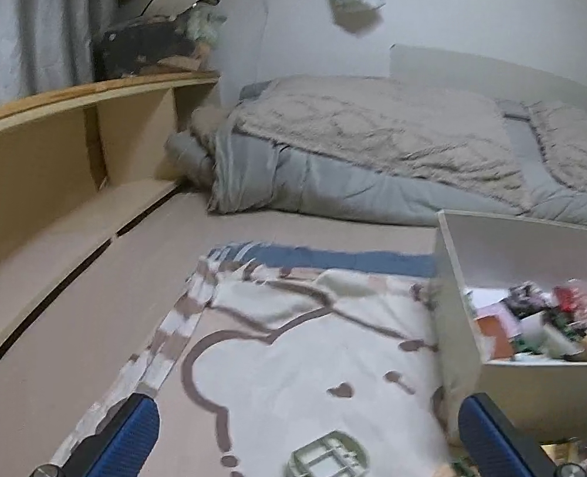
Less than 44 cm from the camera: is that where the point at <211, 224> is?
No.

What's the depth to the point at <178, 219>? Tell me briefly.
The point at <178, 219> sits 74.4 cm from the camera.

Now determine: the big patterned blanket at <286, 362> or the point at <197, 442>, which is farther from the camera? Answer in a sentence.
When the big patterned blanket at <286, 362> and the point at <197, 442> are compared by camera distance, the farther is the big patterned blanket at <286, 362>.

